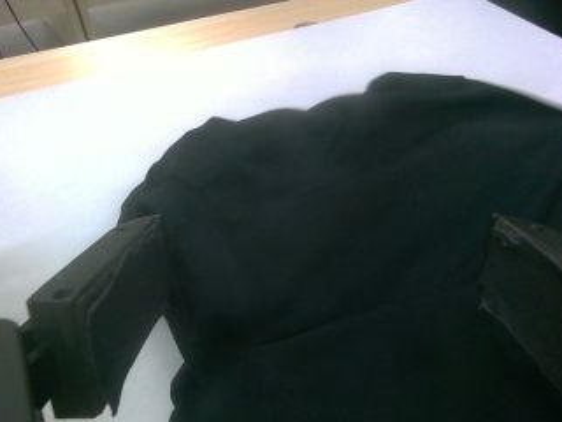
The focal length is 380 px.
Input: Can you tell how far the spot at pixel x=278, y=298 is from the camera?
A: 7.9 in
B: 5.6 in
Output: A
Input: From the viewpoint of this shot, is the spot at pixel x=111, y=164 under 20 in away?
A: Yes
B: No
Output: A
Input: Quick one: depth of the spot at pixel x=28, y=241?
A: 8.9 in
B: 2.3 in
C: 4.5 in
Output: A
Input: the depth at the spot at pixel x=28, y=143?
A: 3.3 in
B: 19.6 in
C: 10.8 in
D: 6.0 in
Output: C
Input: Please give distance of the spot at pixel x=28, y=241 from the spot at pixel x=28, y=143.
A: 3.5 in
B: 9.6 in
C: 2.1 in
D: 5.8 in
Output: A
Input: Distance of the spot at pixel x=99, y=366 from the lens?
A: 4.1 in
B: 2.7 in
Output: B
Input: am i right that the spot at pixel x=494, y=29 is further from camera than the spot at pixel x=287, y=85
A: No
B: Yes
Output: B
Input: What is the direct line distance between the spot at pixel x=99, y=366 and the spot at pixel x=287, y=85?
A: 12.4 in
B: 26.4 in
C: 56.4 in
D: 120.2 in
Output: A
